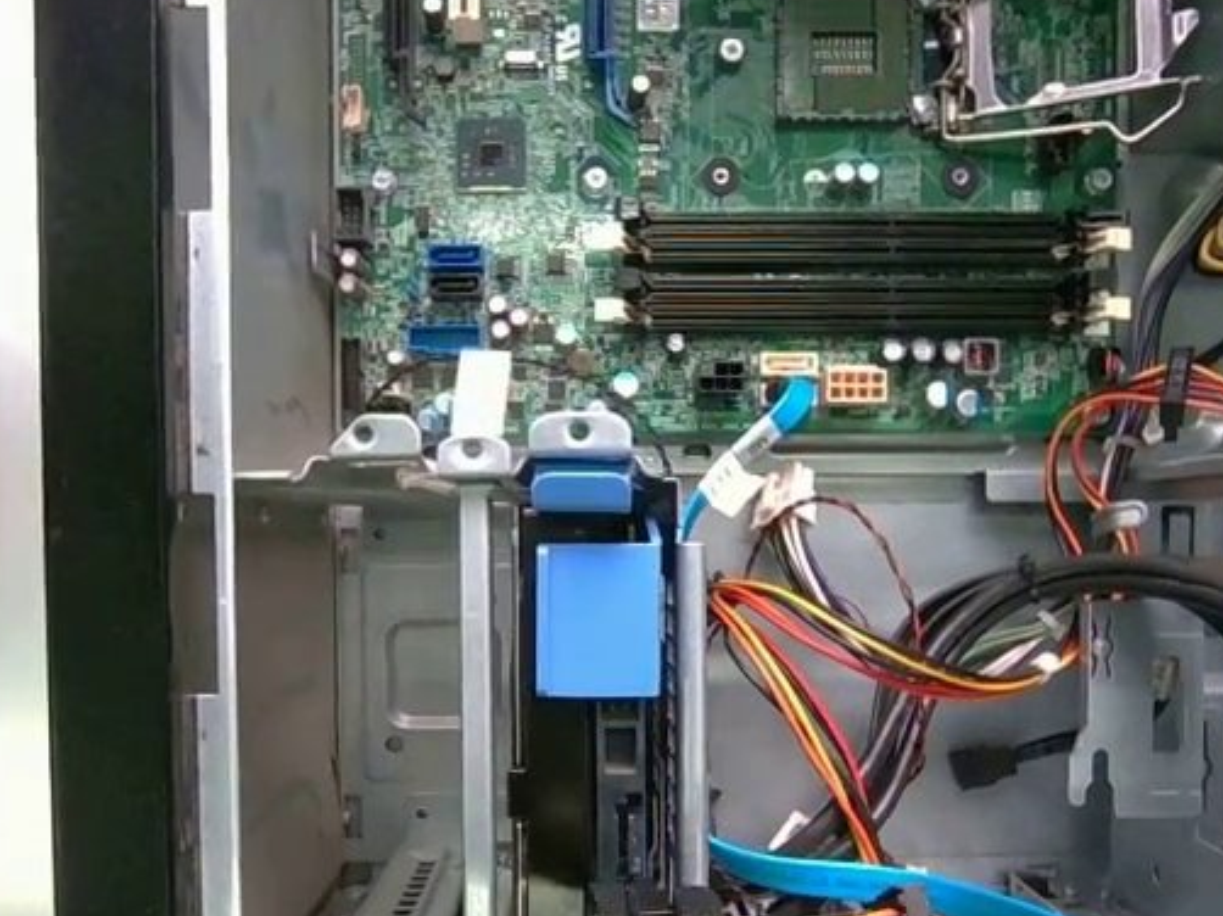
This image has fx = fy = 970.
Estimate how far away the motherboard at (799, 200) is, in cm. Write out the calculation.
Physical size ≈ 24.6 cm
Opposite edges: (337, 200), (1114, 200)
Size in pixels = 1114 − 337 = 777 px
Distance = focal length × physical size / size in pixels = 970 × 24.6 / 777 = 30.7 cm
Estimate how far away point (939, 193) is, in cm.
30.4
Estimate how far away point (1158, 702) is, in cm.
26.6
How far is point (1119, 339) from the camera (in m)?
0.305
